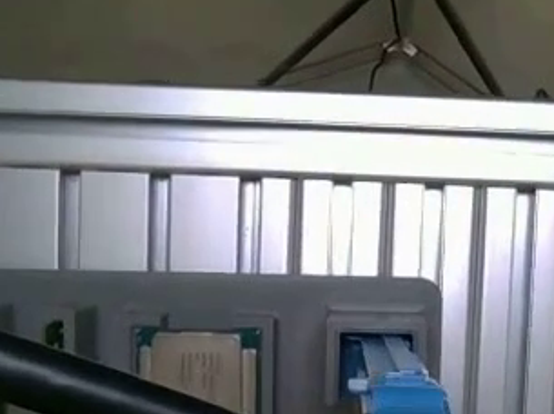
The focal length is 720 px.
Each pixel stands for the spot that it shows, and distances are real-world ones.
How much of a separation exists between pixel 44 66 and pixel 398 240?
3.340ft

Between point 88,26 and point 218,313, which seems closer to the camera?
point 218,313

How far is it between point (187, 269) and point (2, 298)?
3.10 inches

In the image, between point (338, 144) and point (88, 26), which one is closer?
point (338, 144)

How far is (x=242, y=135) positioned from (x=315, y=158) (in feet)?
0.109

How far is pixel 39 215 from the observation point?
0.328m

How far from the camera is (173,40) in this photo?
1195 millimetres

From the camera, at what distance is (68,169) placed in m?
0.330

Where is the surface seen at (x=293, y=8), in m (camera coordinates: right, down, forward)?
(0.030, -0.310, 1.182)

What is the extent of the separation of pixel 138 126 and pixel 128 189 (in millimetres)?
28

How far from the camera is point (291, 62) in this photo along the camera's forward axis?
1.077 metres

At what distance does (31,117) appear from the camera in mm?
332

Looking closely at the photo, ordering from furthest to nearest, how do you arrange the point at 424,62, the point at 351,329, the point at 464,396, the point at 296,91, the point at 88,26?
1. the point at 88,26
2. the point at 424,62
3. the point at 296,91
4. the point at 464,396
5. the point at 351,329

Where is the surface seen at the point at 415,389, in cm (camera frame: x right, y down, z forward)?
(2.9, 3.9, 14.8)

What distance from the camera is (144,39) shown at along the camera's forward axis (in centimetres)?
120.1

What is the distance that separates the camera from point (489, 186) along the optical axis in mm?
308

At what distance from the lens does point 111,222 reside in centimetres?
32.4

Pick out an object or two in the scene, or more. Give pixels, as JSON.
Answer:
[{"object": "black cable", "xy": [155, 409]}]
